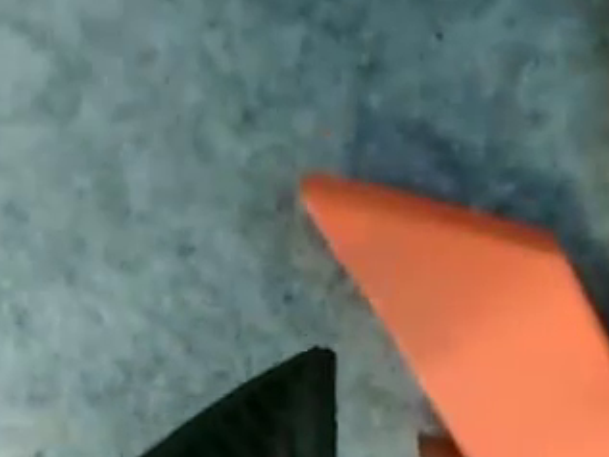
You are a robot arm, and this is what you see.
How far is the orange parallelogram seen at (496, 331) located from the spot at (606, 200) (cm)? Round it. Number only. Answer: 2
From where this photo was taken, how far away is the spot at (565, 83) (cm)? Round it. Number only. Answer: 11
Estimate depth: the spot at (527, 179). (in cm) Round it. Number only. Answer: 11
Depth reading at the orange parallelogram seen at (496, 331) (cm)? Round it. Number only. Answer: 11
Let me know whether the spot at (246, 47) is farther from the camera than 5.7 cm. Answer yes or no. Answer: yes
